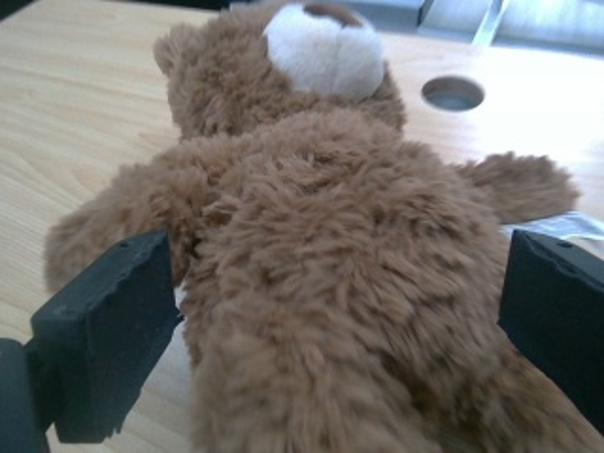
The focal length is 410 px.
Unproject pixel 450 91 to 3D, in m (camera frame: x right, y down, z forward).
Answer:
(0.127, -0.116, 0.350)

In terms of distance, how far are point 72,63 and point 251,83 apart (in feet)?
1.097

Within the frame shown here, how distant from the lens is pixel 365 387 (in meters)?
0.092

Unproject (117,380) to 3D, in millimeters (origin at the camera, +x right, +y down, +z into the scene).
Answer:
(-31, 26, 68)

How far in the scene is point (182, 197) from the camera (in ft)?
0.454

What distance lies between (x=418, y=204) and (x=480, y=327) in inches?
1.49

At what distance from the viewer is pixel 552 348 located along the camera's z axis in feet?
0.256

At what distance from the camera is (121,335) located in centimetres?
7.0

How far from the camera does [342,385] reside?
0.091 m

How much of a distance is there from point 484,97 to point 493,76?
0.102ft

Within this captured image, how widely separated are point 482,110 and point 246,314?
299mm

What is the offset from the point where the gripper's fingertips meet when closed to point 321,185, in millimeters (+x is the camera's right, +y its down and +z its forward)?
(-2, -19, 18)

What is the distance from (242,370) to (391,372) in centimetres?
3.5

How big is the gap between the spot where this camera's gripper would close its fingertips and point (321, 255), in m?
0.004

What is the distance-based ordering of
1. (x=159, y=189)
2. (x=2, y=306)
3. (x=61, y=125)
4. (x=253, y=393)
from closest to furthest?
(x=253, y=393)
(x=159, y=189)
(x=2, y=306)
(x=61, y=125)

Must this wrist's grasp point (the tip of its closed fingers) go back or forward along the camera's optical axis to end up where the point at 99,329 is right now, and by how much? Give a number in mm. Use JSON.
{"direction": "back", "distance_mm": 49}

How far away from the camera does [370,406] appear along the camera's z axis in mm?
91

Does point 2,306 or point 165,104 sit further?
point 165,104

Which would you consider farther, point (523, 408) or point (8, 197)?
point (8, 197)

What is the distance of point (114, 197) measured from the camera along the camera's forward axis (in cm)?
14.2

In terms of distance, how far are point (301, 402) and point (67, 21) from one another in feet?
1.898

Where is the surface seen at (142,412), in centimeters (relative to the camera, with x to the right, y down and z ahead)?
(-7.9, 9.2, 20.2)

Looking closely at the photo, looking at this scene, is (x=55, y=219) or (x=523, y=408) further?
(x=55, y=219)

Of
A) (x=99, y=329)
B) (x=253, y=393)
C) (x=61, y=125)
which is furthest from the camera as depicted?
(x=61, y=125)

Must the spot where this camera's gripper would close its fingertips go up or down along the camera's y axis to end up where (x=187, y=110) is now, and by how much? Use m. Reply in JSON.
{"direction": "up", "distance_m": 0.066}

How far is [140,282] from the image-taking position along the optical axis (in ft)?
0.248

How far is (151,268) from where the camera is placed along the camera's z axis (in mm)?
80
